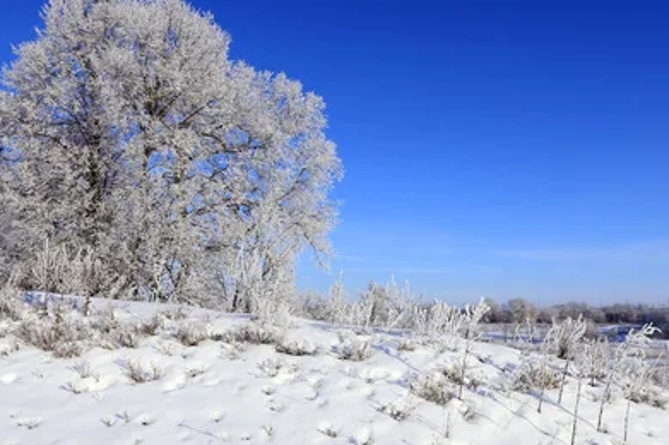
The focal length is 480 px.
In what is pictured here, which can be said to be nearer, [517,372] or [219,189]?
[517,372]

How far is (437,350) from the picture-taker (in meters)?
6.22

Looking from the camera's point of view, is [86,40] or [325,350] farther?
[86,40]

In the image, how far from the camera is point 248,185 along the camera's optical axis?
15.6 meters

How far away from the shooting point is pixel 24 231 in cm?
1334

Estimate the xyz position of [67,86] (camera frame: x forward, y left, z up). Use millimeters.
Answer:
(13997, 7444, 3768)

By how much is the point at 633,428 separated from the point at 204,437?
4221 mm

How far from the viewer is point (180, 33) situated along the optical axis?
15.7m

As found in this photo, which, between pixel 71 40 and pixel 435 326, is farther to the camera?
pixel 71 40

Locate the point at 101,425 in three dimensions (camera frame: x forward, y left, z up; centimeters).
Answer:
(424, 204, -179)

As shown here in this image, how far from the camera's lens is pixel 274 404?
4.67 metres

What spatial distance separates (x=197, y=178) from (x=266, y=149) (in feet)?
8.62

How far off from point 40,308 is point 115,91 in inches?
327

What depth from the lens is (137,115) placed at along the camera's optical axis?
14017 mm

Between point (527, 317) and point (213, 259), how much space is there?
1018 cm

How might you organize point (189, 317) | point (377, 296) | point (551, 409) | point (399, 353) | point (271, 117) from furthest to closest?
1. point (271, 117)
2. point (377, 296)
3. point (189, 317)
4. point (399, 353)
5. point (551, 409)

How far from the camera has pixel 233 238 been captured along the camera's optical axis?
14.9 m

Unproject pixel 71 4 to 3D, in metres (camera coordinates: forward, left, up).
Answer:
(15.15, 7.89, 6.51)

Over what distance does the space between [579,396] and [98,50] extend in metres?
15.4

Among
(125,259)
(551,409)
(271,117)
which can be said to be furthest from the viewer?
(271,117)

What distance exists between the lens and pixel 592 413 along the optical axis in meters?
4.90

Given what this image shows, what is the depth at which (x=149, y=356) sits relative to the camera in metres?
5.75

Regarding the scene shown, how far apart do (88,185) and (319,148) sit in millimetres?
7208
